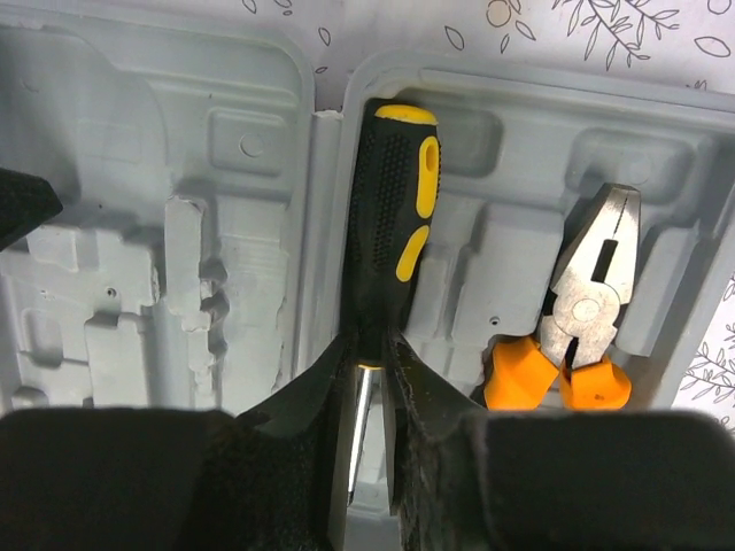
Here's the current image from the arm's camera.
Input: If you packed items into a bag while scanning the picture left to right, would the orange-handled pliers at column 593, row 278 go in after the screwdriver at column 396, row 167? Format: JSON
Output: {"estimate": "yes"}
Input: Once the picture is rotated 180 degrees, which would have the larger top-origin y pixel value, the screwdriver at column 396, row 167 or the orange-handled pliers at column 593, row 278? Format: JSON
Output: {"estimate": "the screwdriver"}
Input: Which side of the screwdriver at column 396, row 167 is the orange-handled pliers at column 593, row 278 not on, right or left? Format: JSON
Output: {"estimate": "left"}
